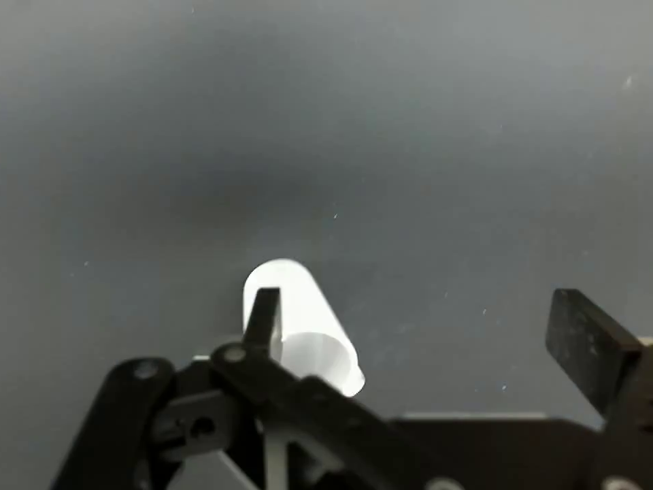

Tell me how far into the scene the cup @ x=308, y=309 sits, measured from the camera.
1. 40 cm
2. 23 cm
1
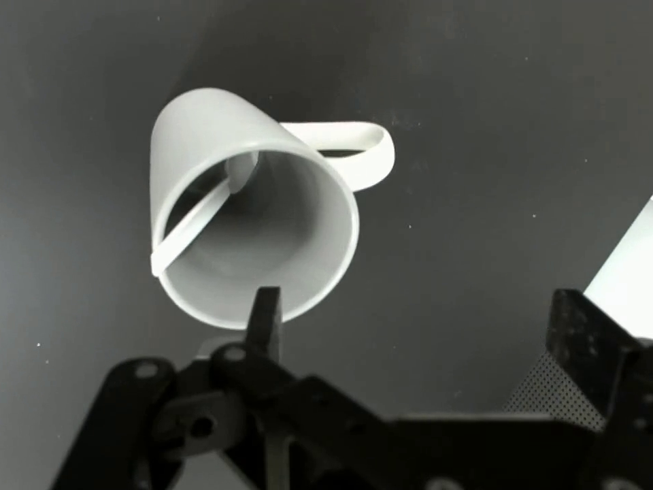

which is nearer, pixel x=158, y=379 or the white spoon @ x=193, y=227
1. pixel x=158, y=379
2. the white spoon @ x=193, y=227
1
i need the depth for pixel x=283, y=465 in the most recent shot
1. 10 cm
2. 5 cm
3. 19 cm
1
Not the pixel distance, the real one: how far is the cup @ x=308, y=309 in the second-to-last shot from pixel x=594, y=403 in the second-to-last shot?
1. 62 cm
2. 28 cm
2
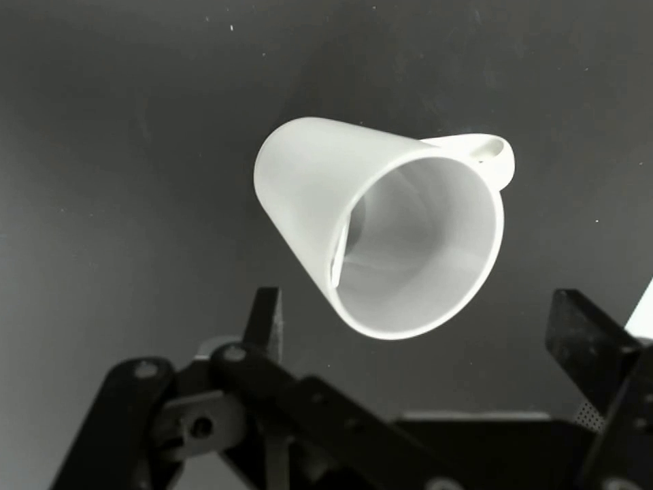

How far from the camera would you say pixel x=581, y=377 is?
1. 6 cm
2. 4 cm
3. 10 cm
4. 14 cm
4
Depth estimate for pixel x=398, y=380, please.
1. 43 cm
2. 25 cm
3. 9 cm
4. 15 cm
1
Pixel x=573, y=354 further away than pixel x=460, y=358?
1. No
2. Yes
1
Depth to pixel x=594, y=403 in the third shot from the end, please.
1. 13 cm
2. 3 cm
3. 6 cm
1
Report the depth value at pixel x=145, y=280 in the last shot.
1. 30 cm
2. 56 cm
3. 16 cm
1
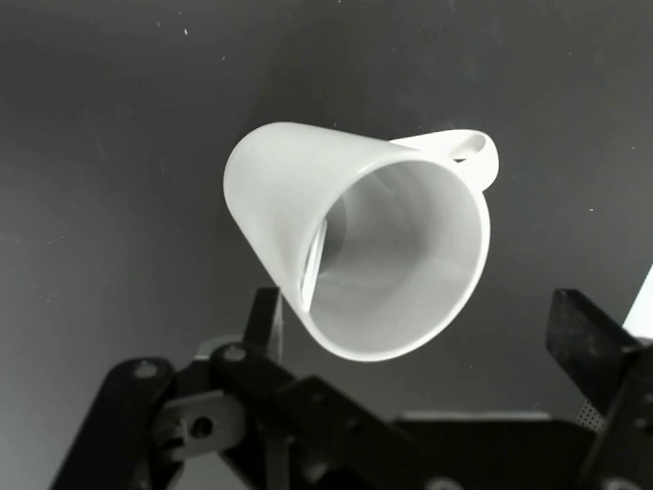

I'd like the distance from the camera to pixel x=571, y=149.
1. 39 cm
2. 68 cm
1
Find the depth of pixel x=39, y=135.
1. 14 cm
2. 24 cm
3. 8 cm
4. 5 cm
2
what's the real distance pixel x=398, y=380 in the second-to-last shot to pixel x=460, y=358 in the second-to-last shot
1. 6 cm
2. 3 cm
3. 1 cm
1
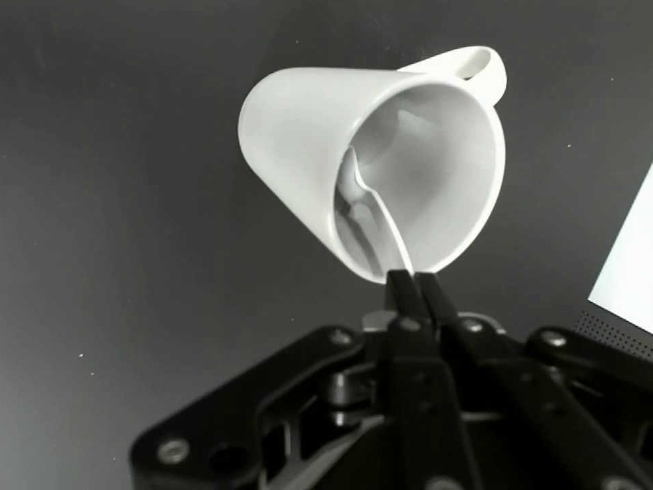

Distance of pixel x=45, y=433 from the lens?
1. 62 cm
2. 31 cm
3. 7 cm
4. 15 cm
2
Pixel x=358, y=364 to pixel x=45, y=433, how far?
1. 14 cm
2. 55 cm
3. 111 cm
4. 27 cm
4
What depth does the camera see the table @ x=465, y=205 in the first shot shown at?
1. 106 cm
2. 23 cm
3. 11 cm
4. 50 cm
4
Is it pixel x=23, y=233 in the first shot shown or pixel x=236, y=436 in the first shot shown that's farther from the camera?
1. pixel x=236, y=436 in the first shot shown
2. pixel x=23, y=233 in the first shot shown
2
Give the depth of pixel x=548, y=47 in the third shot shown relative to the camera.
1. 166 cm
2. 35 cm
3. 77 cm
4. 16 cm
2
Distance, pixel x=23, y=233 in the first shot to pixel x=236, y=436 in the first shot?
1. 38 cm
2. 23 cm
1
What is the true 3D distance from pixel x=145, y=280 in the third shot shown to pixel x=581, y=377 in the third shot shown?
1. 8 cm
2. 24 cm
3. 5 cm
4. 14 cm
2
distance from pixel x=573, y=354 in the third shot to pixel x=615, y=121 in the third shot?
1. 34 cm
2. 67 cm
1
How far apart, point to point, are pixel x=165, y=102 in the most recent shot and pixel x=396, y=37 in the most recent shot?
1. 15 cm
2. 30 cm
1
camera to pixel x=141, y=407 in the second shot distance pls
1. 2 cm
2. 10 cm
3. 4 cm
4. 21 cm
2
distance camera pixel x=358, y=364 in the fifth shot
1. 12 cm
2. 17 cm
1
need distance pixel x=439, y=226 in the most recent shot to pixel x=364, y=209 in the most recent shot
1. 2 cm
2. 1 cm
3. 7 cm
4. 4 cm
4
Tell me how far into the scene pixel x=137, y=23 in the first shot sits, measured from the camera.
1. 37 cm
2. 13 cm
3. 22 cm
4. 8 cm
1
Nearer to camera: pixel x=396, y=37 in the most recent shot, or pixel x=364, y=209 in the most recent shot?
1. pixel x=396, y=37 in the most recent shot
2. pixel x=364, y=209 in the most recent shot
2
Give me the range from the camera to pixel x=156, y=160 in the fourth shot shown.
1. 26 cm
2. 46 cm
1
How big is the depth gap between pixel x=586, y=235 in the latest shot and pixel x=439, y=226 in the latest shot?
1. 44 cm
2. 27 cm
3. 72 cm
2
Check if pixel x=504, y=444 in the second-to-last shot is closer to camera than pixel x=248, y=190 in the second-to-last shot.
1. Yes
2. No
1
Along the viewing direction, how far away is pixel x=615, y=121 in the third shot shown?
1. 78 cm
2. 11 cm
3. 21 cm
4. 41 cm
4
